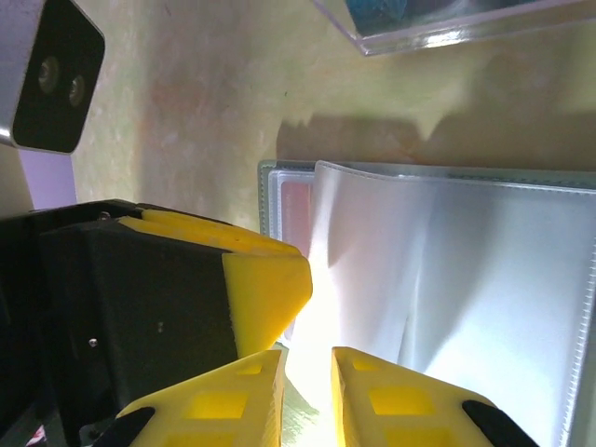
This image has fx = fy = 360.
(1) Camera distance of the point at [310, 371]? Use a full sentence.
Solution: The point at [310, 371] is at a depth of 19.0 centimeters.
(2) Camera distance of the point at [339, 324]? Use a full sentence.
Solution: The point at [339, 324] is at a depth of 16.2 centimeters.
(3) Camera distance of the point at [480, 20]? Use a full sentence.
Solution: The point at [480, 20] is at a depth of 11.0 centimeters.
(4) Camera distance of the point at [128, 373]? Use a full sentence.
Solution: The point at [128, 373] is at a depth of 9.4 centimeters.
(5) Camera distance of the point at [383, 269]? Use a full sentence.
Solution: The point at [383, 269] is at a depth of 14.2 centimeters.
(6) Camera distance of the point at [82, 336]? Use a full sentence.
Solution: The point at [82, 336] is at a depth of 9.5 centimeters.
